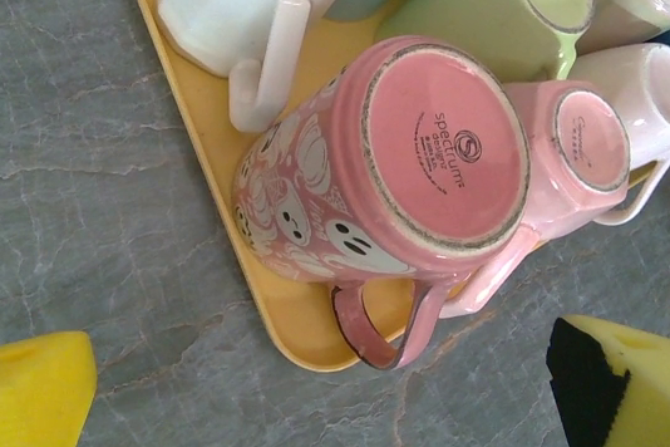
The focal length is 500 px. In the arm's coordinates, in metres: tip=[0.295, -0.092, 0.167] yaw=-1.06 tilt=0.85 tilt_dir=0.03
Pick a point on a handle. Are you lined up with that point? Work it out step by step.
Handle: pixel (259, 86)
Spot straight below the gripper: (168, 318)
Offset right in the picture: about 0.023 m
Offset up in the picture: about 0.097 m
Picture right, in the arm's axes = (cos(yaw), sin(yaw)) = (cos(-1.06), sin(-1.06)) = (0.489, -0.872)
Picture up, in the arm's axes = (-sin(yaw), cos(yaw)) = (0.872, 0.489)
Move = offset right * picture right + offset up * picture up = 0.023 * (0.489, -0.872) + 0.097 * (0.872, 0.489) = (0.096, 0.027) m
New position = tip + move = (0.295, -0.092) + (0.096, 0.027) = (0.391, -0.065) m
Length of the move = sqrt(0.096^2 + 0.027^2) = 0.100 m
Lined up (within 0.02 m)? 0.100 >= 0.02, so no
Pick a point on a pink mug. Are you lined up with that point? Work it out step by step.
Pink mug: pixel (574, 129)
Spot straight below the gripper: (168, 318)
Offset right in the picture: about 0.145 m
Offset up in the picture: about 0.076 m
Picture right, in the arm's axes = (cos(yaw), sin(yaw)) = (cos(-1.06), sin(-1.06)) = (0.489, -0.872)
Picture up, in the arm's axes = (-sin(yaw), cos(yaw)) = (0.872, 0.489)
Move = offset right * picture right + offset up * picture up = 0.145 * (0.489, -0.872) + 0.076 * (0.872, 0.489) = (0.137, -0.089) m
New position = tip + move = (0.295, -0.092) + (0.137, -0.089) = (0.432, -0.181) m
Length of the move = sqrt(0.137^2 + (-0.089)^2) = 0.163 m
Lined up (within 0.02 m)? 0.163 >= 0.02, so no
